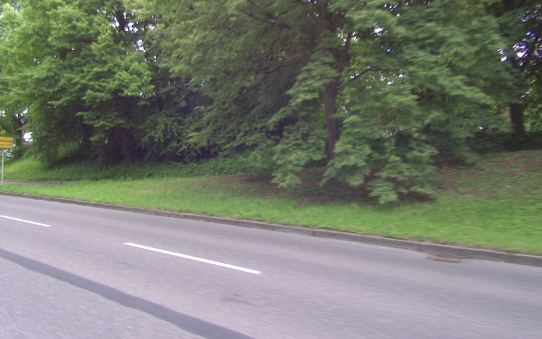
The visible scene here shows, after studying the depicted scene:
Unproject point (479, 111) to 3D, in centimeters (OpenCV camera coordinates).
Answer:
(584, -162, 1221)

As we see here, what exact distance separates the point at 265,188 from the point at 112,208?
506cm

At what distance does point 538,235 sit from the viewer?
25.4 ft

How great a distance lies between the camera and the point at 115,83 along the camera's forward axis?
18.6 metres

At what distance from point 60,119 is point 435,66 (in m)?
23.0

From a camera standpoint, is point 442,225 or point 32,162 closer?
point 442,225

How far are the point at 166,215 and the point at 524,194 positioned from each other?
8.87m

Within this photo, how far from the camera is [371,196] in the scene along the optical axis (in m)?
11.5

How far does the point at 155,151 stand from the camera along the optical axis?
2194 centimetres

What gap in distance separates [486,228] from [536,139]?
40.8ft

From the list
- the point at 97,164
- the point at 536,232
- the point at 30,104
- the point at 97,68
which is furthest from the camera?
the point at 97,164

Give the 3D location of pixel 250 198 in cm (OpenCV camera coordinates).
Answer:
(-67, 87, 1261)

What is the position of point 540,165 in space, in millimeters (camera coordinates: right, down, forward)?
(7006, -129, 11572)

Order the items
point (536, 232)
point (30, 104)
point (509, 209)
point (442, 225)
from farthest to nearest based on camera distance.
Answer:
point (30, 104)
point (509, 209)
point (442, 225)
point (536, 232)

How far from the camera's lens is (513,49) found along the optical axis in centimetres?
1207

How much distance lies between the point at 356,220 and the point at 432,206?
2.58 metres

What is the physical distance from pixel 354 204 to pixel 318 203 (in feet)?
3.11

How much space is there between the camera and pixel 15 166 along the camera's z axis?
28.6 metres

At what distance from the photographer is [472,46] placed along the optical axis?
10352 millimetres

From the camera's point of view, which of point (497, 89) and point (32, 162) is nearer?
point (497, 89)

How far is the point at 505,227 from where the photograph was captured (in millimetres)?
8271

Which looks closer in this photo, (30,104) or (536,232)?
(536,232)

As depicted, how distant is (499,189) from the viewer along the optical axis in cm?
1067
